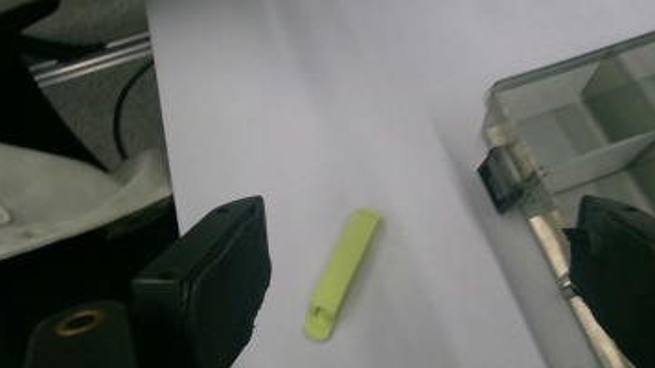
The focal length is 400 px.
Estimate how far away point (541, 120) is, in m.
0.225
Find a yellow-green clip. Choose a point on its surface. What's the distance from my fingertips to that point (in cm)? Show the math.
Where the fingertips would meet: pixel (417, 214), depth ≈ 11.2 cm
Yellow-green clip: pixel (343, 275), depth ≈ 19.2 cm
Ahead = object depth − fingertip depth = 19.2 − 11.2 = 8.0 cm
Right of the fingertips ≈ -2.9 cm
Down from the fingertips ≈ 3.4 cm
Straight-line distance = √(ahead² + right² + down²) = √(8.0² + (-2.9)² + 3.4²) = 9.2 cm
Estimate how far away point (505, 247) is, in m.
0.201
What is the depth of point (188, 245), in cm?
7.1
